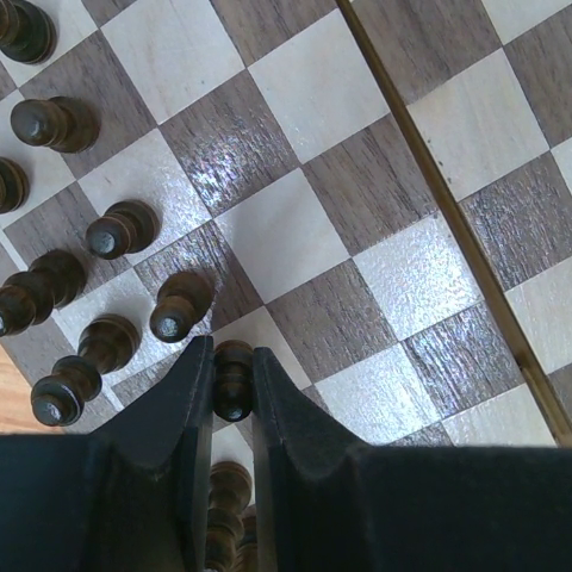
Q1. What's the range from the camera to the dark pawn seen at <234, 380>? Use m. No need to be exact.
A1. about 0.14 meters

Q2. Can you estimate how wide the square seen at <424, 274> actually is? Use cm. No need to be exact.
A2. about 3 centimeters

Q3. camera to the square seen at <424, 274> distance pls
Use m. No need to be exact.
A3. about 0.15 meters

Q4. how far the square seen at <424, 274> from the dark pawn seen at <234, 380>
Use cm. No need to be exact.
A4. about 6 centimeters

